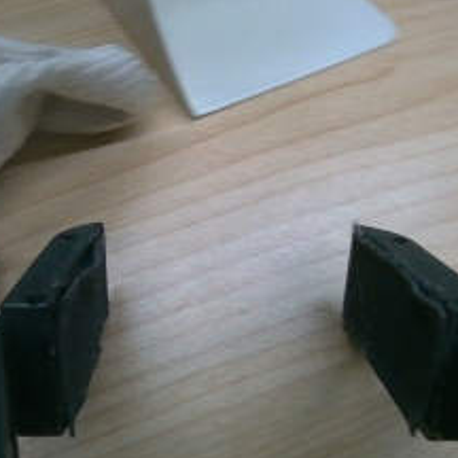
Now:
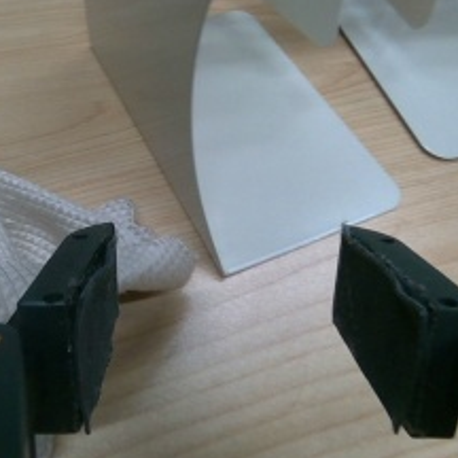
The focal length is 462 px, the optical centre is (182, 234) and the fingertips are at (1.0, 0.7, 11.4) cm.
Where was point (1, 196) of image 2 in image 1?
out of view
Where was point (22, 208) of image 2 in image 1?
out of view
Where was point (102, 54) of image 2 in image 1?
out of view
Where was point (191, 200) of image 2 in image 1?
[156, 49]
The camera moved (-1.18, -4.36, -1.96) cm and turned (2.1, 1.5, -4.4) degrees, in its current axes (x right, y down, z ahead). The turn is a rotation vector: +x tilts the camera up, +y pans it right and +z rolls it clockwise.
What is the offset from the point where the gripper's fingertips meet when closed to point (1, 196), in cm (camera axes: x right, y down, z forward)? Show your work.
In image 1: out of view, so can't triangulate
Depth ≈ 15.1 cm
Right of the camera = (x - centre x) * depth / focal length = (1 - 182) * 15.1 / 462 = -5.9 cm
Down from the camera = (y - centre y) * depth / focal length = (196 - 234) * 15.1 / 462 = -1.2 cm
From the fingertips = (right, down, depth) - fingertips = (-5.9, -1.2, 15.1) - (1.0, 0.7, 11.4) = (-6.9, -1.9, 3.7) cm
Between the fingers? no
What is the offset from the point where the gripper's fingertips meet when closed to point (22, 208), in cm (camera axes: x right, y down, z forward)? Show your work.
In image 1: out of view, so can't triangulate
Depth ≈ 15.3 cm
Right of the camera = (x - centre x) * depth / focal length = (22 - 182) * 15.3 / 462 = -5.3 cm
Down from the camera = (y - centre y) * depth / focal length = (208 - 234) * 15.3 / 462 = -0.9 cm
From the fingertips = (right, down, depth) - fingertips = (-5.3, -0.9, 15.3) - (1.0, 0.7, 11.4) = (-6.3, -1.6, 3.9) cm
Between the fingers? no
